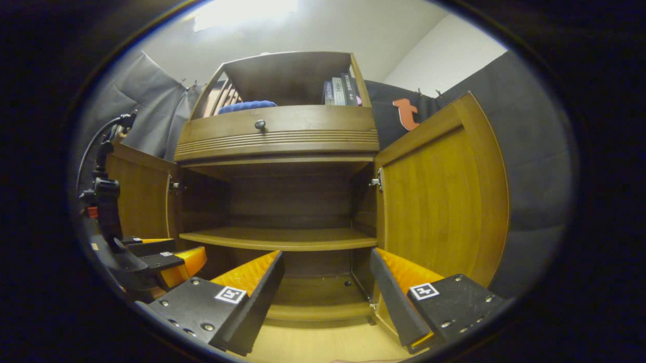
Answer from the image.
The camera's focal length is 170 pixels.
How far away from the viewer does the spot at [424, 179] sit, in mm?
206 millimeters

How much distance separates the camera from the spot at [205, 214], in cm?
46.2 centimeters

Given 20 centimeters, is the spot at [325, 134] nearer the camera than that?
No

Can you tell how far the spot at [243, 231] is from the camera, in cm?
50.9 centimeters

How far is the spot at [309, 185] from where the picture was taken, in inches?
27.7 inches

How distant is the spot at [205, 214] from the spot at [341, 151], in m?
0.505 meters

